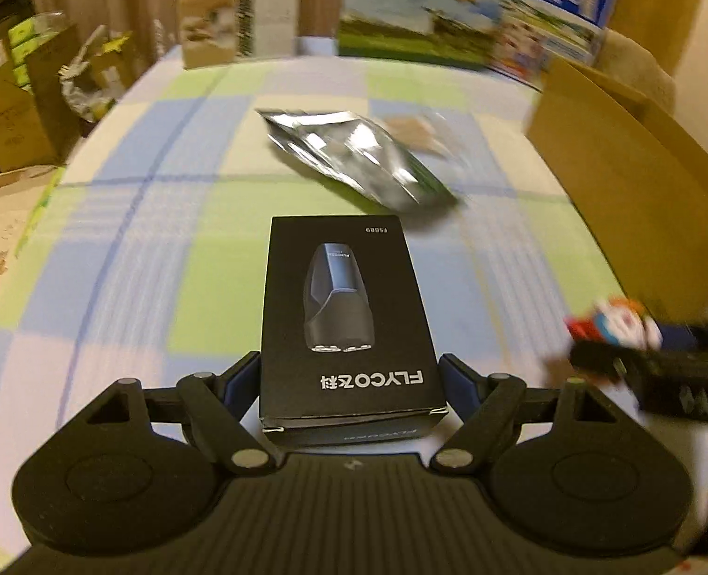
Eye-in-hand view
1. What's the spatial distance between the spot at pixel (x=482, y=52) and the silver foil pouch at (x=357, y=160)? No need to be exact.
around 44 cm
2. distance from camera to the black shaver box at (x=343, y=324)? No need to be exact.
around 14 cm
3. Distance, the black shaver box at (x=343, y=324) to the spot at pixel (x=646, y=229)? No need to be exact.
around 28 cm
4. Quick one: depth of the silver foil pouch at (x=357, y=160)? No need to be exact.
around 27 cm
